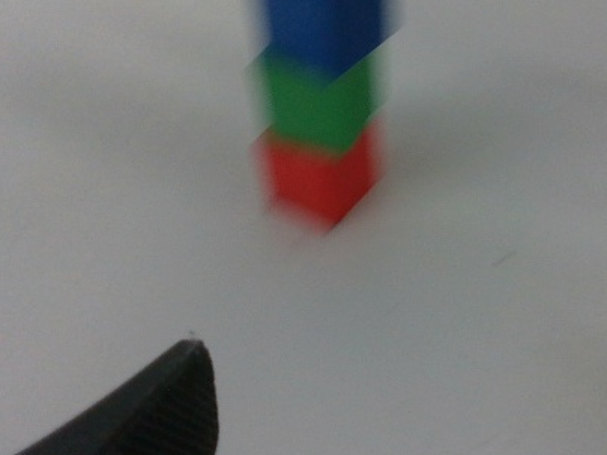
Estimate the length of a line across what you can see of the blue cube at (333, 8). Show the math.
Physical size ≈ 6.2 cm
Endpoints: (264, 12), (384, 6)
Size in the image = √((384 − 264)² + (12 − 6)²) = 120 px
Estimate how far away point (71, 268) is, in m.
0.398
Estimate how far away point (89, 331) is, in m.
0.368
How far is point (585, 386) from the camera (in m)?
0.332
